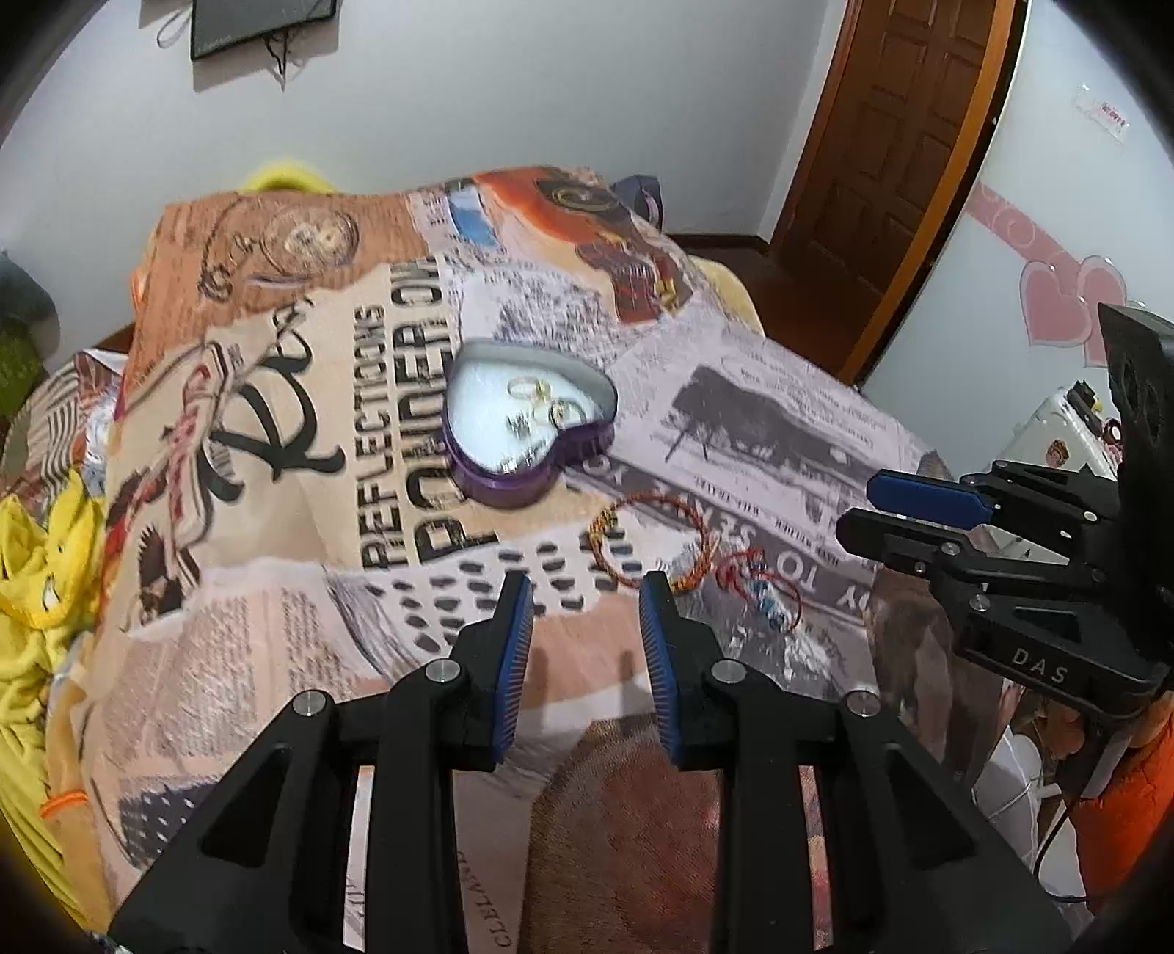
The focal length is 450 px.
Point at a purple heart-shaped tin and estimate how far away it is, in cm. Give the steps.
Location: (529, 434)
Opposite edges: (444, 416), (612, 440)
Apparent span = √((612 - 444)² + (440 - 416)²) = 170 px
True span ≈ 9.7 cm
Depth = focal length × true span / apparent span = 450 × 9.7 / 170 = 25.7 cm
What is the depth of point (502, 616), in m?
0.099
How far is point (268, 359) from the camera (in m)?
0.247
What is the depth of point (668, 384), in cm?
30.8
